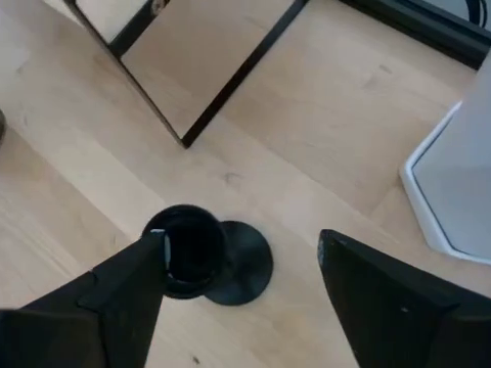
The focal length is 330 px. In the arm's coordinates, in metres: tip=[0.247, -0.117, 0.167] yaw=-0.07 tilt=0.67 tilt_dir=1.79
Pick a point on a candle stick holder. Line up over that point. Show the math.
Candle stick holder: pixel (206, 256)
Spot straight below the gripper: (268, 263)
Offset right in the image: about -0.014 m
Offset up in the image: about -0.004 m
Image right, in the arm's axes = (cos(yaw), sin(yaw)) = (cos(-0.07), sin(-0.07)) = (0.998, -0.070)
Image up, in the arm's axes = (-sin(yaw), cos(yaw)) = (0.070, 0.998)
Move = offset right * image right + offset up * image up = -0.014 * (0.998, -0.070) + (-0.004) * (0.070, 0.998) = (-0.014, -0.003) m
New position = tip + move = (0.247, -0.117) + (-0.014, -0.003) = (0.233, -0.120) m
Length of the move = sqrt((-0.014)^2 + (-0.003)^2) = 0.014 m
Lined up before moving (within 0.02 m)? 0.014 < 0.02, so yes
